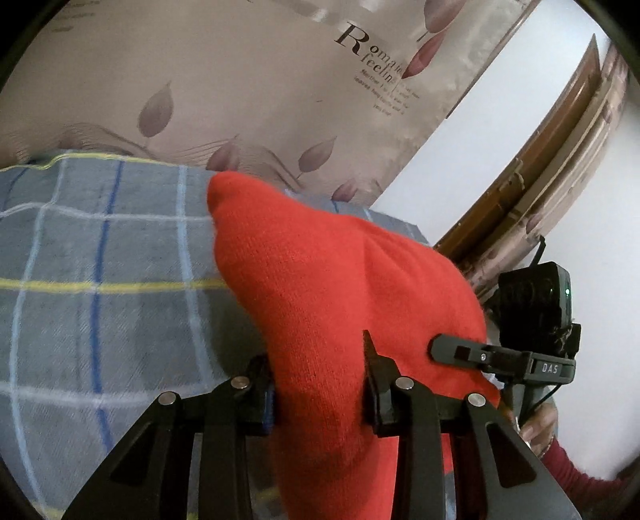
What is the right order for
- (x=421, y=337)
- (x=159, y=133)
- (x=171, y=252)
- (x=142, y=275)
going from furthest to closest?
(x=159, y=133) → (x=171, y=252) → (x=142, y=275) → (x=421, y=337)

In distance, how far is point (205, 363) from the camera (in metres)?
0.191

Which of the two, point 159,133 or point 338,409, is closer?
point 338,409

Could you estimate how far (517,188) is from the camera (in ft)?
2.794

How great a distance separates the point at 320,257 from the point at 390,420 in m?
0.069

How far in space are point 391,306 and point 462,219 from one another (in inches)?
36.83

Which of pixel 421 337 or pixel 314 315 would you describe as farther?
pixel 421 337

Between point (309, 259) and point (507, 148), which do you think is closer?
point (309, 259)

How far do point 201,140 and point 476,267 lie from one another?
4.193 feet

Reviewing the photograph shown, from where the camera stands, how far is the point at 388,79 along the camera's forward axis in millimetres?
292

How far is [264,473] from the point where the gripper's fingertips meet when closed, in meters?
0.141

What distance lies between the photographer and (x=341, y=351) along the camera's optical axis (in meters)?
0.086

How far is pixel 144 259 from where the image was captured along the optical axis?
21.6 centimetres

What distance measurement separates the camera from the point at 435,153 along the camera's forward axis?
1.716ft

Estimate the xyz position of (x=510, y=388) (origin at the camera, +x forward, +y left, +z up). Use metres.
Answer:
(0.149, -0.167, -0.104)

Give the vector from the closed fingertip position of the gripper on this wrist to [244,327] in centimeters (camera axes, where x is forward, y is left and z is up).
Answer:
(10.8, 7.8, -2.4)

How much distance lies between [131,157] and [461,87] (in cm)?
63.7

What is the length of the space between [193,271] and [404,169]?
51.3 centimetres

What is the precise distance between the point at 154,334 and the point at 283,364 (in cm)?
16.9

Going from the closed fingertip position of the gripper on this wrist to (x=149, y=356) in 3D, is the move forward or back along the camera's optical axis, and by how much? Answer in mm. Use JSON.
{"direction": "forward", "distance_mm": 33}

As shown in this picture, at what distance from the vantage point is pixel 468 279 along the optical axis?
45.09 inches

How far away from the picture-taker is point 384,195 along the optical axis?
59.2cm

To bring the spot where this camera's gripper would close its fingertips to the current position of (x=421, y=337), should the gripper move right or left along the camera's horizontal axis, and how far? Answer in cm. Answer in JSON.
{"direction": "right", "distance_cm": 5.8}

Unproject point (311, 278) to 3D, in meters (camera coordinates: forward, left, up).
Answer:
(0.097, 0.004, -0.003)

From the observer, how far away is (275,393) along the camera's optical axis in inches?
3.09

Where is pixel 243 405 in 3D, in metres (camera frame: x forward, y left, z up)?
(0.068, 0.025, -0.043)

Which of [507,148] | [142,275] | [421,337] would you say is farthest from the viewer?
[507,148]
